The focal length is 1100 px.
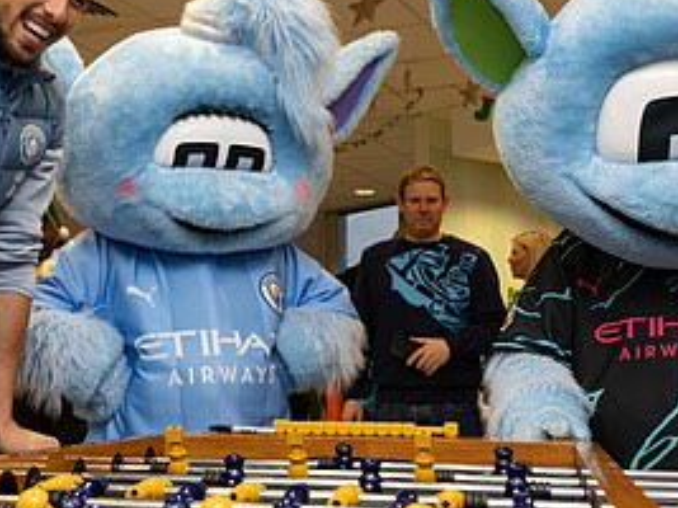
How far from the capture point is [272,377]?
224 centimetres

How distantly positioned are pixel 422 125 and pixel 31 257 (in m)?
5.54

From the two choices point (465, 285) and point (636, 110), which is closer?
point (636, 110)

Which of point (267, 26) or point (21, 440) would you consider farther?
point (267, 26)

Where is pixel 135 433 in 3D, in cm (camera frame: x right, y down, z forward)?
(-39, 34, 212)

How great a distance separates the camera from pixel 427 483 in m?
1.31

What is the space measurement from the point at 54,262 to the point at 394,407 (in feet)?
4.03

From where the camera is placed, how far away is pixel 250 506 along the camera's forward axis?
107cm

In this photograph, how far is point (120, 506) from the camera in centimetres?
107

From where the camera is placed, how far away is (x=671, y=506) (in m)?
1.19

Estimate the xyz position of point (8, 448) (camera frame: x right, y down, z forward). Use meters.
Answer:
(-0.54, 0.32, 1.79)

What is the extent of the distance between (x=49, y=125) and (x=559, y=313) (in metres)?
0.98

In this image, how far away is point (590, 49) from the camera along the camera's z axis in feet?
6.15

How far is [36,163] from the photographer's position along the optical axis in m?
2.02

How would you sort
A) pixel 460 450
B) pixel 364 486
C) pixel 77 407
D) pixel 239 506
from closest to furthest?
pixel 239 506 → pixel 364 486 → pixel 460 450 → pixel 77 407

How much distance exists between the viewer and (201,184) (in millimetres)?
2164

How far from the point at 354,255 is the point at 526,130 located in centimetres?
903

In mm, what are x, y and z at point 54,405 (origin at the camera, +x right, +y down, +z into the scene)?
(-544, 288, 2093)

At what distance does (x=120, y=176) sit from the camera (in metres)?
2.17

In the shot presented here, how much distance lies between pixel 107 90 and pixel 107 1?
2658 mm

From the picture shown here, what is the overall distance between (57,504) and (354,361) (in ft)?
4.13

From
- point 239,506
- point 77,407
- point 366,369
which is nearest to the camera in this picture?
point 239,506

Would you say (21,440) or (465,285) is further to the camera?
(465,285)
